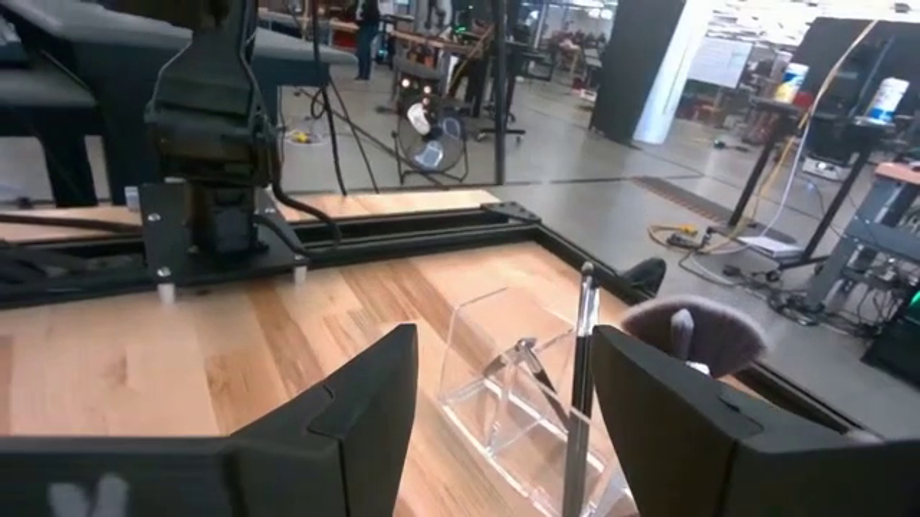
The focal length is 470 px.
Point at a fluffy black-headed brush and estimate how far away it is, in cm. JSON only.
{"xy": [705, 332], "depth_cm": 24.4}
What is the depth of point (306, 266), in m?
0.444
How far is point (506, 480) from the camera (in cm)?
27.9
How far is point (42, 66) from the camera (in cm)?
65.7
